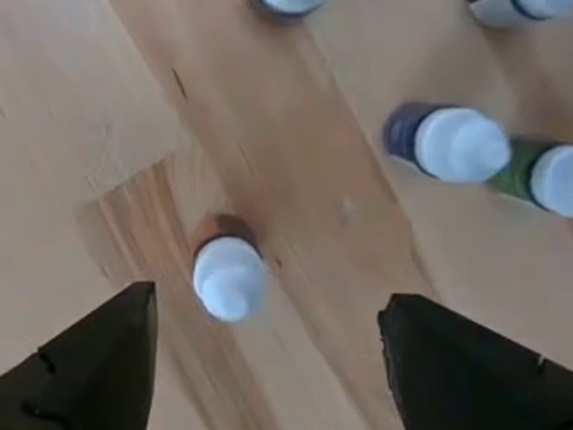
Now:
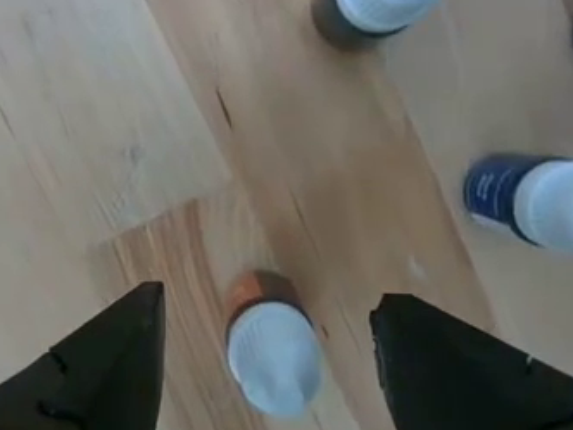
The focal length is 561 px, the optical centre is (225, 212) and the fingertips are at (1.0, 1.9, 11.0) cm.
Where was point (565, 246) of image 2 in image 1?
[451, 176]
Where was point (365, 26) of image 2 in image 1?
[283, 10]
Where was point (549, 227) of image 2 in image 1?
[438, 162]
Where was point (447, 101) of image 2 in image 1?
[365, 62]
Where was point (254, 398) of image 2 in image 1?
[219, 315]
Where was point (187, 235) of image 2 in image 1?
[157, 190]
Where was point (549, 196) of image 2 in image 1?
[435, 138]
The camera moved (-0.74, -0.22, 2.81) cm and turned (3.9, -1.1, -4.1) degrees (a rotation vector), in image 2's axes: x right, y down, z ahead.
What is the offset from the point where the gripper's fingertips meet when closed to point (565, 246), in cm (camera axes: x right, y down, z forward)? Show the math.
In image 1: (451, 176)
Lens distortion: small
With the camera's turn undone = (451, 176) rotated by (-3.9, 1.1, 4.1) degrees = (464, 231)
Parallax in x = 464 - 565 = -101 px
Pixels from centre = 464 - 225 = 239 px
Depth = (focal length * move right - pixels from centre * move ahead) / parallax = (561 * (-0.74) - 239 * 2.81) / (-101) = (-415.14 - 671.59) / (-101) = -1086.73 / (-101) = 10.8 cm
Right of the camera = (x - centre x) * depth / focal length = (565 - 225) * 10.8 / 561 = 6.5 cm
Down from the camera = (y - centre y) * depth / focal length = (246 - 212) * 10.8 / 561 = 0.7 cm
From the fingertips = (right, down, depth) - fingertips = (6.5, 0.7, 10.8) - (1.0, 1.9, 11.0) = (5.5, -1.2, -0.2) cm
Between the fingers? no
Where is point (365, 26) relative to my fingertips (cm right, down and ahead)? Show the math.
In image 1: (283, 10)
Lens distortion: small
With the camera's turn undone = (283, 10) rotated by (-3.9, 1.1, 4.1) degrees = (305, 57)
Parallax in x = 305 - 365 = -60 px
Pixels from centre = 305 - 225 = 80 px
Depth = (focal length * move right - pixels from centre * move ahead) / parallax = (561 * (-0.74) - 80 * 2.81) / (-60) = (-415.14 - 224.8) / (-60) = -639.94 / (-60) = 10.7 cm
Right of the camera = (x - centre x) * depth / focal length = (365 - 225) * 10.7 / 561 = 2.7 cm
Down from the camera = (y - centre y) * depth / focal length = (26 - 212) * 10.7 / 561 = -3.5 cm
From the fingertips = (right, down, depth) - fingertips = (2.7, -3.5, 10.7) - (1.0, 1.9, 11.0) = (1.7, -5.4, -0.3) cm
Between the fingers? no
